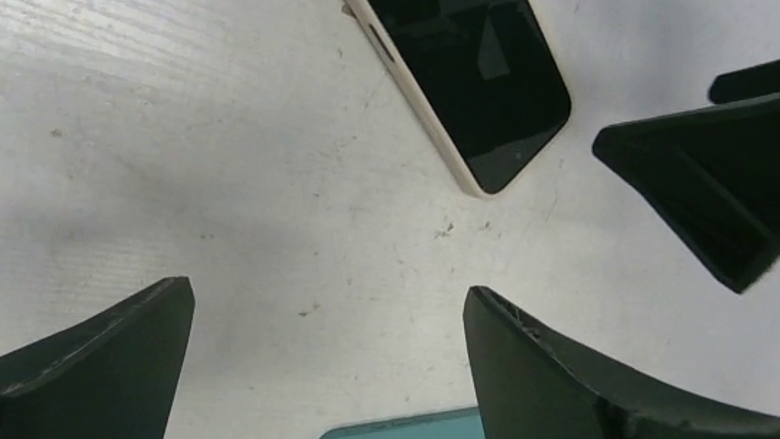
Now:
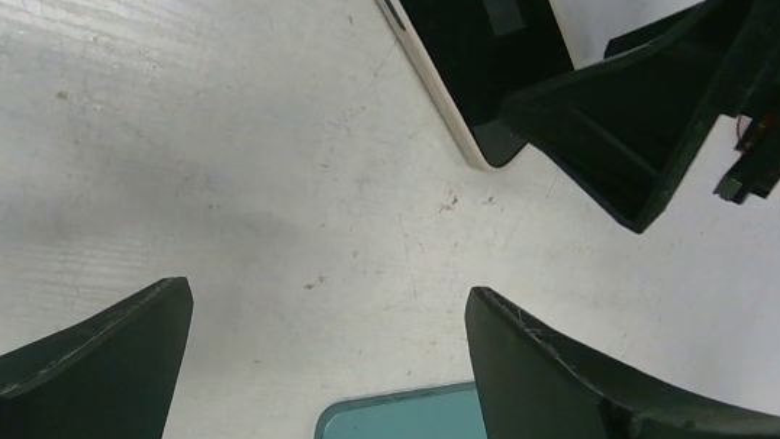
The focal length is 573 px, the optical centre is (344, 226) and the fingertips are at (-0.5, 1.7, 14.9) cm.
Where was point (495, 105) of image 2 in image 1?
[490, 139]
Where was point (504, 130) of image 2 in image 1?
[499, 158]
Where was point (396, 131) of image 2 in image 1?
[388, 159]
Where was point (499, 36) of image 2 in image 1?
[487, 80]
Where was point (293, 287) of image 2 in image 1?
[287, 315]
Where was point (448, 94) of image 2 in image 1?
[441, 126]
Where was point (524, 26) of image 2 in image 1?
[509, 72]
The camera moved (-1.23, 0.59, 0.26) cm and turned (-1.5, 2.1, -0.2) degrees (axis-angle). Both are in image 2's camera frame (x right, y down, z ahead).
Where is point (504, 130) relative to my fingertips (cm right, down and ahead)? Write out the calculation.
In image 1: (499, 158)
Lens distortion: small
Without the rotation = (499, 158) rotated by (1.5, -2.1, 0.2) degrees = (477, 144)
Disparity in x = 477 − 504 = -27 px
Pixels from centre = 477 − 344 = 133 px
Depth = (focal length × move right − pixels from centre × move ahead) ÷ disparity = (573 × (-1.23) − 133 × 0.26) ÷ (-27) = (-704.79 − 34.58) ÷ (-27) = -739.37 ÷ (-27) = 27.4 cm
Right of the camera = (x − centre x) × depth ÷ focal length = (504 − 344) × 27.4 ÷ 573 = 7.7 cm
Down from the camera = (y − centre y) × depth ÷ focal length = (130 − 226) × 27.4 ÷ 573 = -4.6 cm
From the fingertips = (right, down, depth) − fingertips = (7.7, -4.6, 27.4) − (-0.5, 1.7, 14.9) = (8.2, -6.3, 12.5) cm
Would closing now pinch that exact spot? no
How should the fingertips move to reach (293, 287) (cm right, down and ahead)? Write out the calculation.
In image 1: (287, 315)
Lens distortion: small
Without the rotation = (287, 315) rotated by (1.5, -2.1, 0.2) degrees = (266, 300)
Disparity in x = 266 − 293 = -27 px
Pixels from centre = 266 − 344 = -78 px
Depth = (focal length × move right − pixels from centre × move ahead) ÷ disparity = (573 × (-1.23) − (-78) × 0.26) ÷ (-27) = (-704.79 − (-20.28)) ÷ (-27) = -684.51 ÷ (-27) = 25.4 cm
Right of the camera = (x − centre x) × depth ÷ focal length = (293 − 344) × 25.4 ÷ 573 = -2.3 cm
Down from the camera = (y − centre y) × depth ÷ focal length = (287 − 226) × 25.4 ÷ 573 = 2.7 cm
From the fingertips = (right, down, depth) − fingertips = (-2.3, 2.7, 25.4) − (-0.5, 1.7, 14.9) = (-1.8, 1.0, 10.5) cm
Would closing now pinch that exact spot? no
